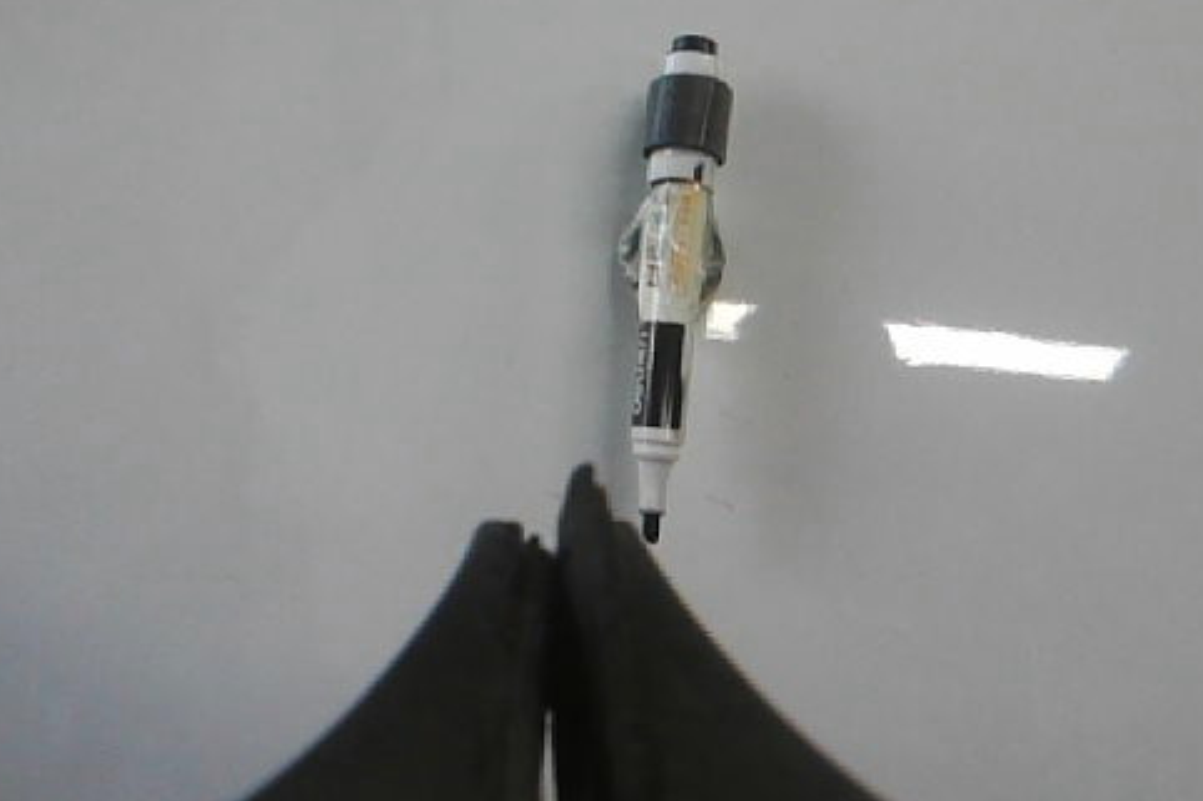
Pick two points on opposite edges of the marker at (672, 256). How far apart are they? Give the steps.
True span ≈ 13.5 cm
Edges: (659, 525), (683, 37)
Span in the image = √((683 − 659)² + (525 − 37)²) = 489 px
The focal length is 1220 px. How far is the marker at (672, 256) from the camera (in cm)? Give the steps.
Distance from the camera = focal length × true span ÷ span in the image = 1220 × 13.5 ÷ 489 = 33.7 cm
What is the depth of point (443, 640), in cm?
10.0
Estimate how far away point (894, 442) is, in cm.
35.4
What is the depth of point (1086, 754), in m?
0.34
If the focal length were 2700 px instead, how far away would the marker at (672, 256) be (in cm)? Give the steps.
Distance from the camera = focal length × true span ÷ span in the image = 2700 × 13.5 ÷ 489 = 74.5 cm
